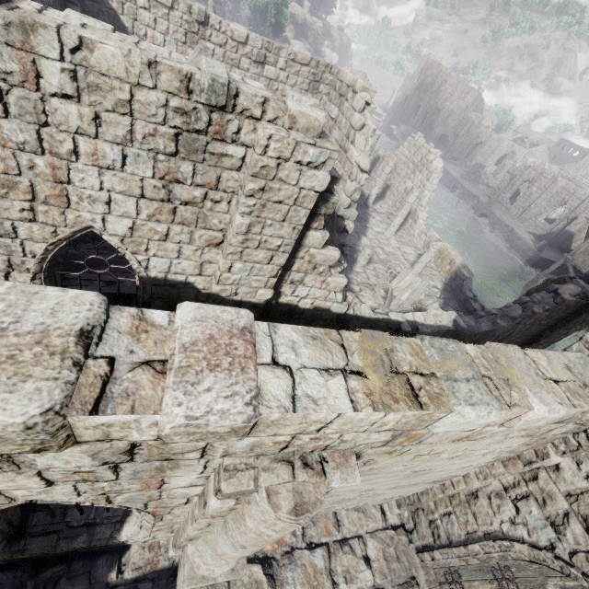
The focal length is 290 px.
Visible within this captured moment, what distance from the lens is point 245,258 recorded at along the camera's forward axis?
5926 millimetres

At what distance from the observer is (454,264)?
1756cm

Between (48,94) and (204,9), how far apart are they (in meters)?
9.83

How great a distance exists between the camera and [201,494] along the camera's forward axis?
3.25 meters

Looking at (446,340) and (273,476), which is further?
(446,340)

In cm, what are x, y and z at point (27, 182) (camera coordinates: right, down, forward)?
(-401, -168, 442)

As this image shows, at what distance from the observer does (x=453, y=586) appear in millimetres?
6488

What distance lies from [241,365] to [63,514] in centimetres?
511

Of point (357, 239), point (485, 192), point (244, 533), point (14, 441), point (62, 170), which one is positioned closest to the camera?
point (14, 441)

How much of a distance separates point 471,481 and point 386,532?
9.57 ft

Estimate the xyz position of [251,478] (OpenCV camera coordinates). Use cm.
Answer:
(-36, 155, 248)

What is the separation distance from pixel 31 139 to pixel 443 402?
5.93 m

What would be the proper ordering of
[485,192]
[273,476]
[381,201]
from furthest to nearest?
[485,192] → [381,201] → [273,476]

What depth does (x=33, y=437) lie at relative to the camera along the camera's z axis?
1.51 meters

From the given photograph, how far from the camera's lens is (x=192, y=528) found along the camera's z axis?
3670 mm

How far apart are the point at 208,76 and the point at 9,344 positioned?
3849 millimetres

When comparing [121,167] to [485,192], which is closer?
[121,167]

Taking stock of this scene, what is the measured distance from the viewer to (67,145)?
414 cm

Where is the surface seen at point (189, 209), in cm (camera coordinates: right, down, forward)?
(-187, -151, 522)

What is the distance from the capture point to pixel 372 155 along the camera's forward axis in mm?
25938

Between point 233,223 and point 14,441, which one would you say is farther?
point 233,223

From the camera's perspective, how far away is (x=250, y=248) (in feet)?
19.0

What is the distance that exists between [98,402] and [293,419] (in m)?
1.18
